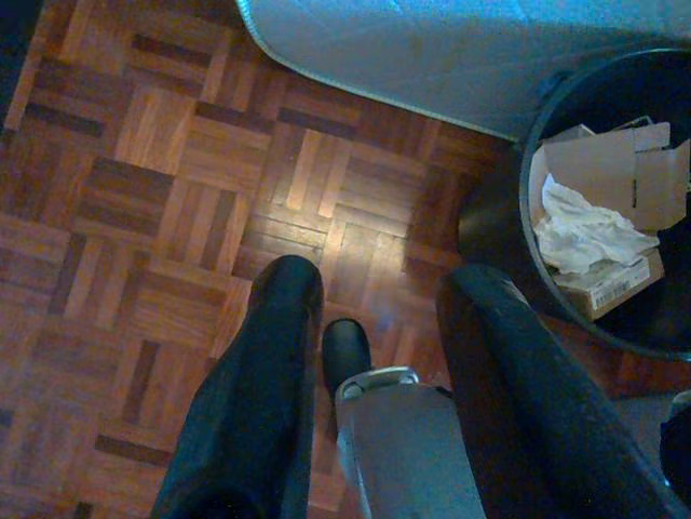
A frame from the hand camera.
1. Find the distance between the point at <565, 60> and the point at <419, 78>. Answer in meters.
Roughly 0.177 m.
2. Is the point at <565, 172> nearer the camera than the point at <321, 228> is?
Yes.
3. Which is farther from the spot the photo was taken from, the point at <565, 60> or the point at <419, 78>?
The point at <419, 78>.
